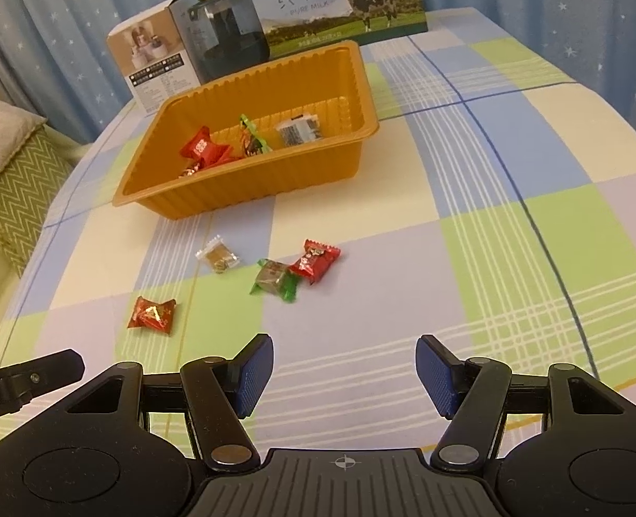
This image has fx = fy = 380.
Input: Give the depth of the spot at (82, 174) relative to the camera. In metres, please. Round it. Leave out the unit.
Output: 0.60
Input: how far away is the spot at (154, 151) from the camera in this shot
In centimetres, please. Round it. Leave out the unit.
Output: 43
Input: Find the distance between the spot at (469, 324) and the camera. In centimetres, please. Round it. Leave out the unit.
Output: 24
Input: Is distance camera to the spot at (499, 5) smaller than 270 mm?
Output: no
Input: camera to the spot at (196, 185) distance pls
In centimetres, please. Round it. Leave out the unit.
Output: 35
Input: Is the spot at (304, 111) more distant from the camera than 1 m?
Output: no
